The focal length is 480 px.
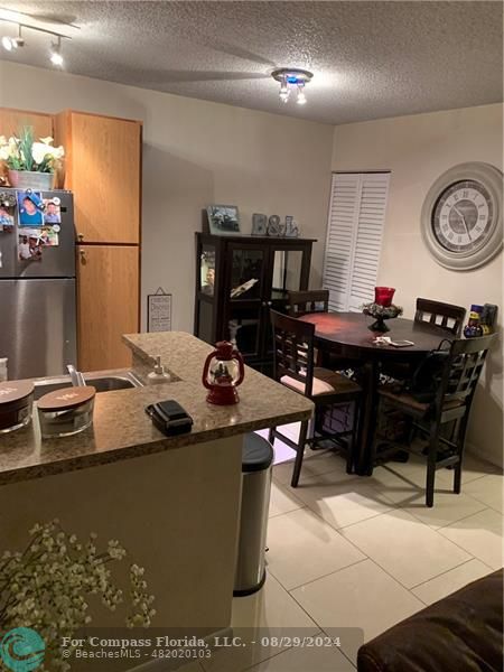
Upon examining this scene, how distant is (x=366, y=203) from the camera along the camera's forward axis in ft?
14.3

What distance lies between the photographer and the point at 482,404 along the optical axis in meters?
3.49

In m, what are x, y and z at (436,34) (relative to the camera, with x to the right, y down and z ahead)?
(0.82, -1.34, 2.13)

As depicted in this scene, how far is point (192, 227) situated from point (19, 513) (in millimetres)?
3156

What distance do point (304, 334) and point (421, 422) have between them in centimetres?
92

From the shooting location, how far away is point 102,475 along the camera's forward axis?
138cm

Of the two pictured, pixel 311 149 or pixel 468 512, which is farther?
pixel 311 149

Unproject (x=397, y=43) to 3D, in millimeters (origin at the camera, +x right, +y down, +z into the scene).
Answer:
(689, -1391, 2273)

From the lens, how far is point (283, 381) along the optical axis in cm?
321

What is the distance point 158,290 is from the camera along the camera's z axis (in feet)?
13.3

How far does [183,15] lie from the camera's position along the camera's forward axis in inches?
83.0

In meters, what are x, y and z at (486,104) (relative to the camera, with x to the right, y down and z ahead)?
(1.61, -1.59, 3.29)

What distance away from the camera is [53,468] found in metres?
1.13

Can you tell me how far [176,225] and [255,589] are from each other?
288 centimetres

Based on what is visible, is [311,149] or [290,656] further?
[311,149]

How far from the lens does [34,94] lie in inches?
127

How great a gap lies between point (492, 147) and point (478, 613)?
314 cm

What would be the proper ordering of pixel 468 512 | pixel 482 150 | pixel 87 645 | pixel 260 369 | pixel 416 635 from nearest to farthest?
pixel 416 635
pixel 87 645
pixel 468 512
pixel 482 150
pixel 260 369

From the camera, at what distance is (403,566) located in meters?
2.30

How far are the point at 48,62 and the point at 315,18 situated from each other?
192 centimetres

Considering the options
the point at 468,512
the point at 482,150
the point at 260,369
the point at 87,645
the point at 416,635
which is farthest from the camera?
the point at 260,369

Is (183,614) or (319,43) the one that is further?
(319,43)

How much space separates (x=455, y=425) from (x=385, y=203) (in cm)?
196
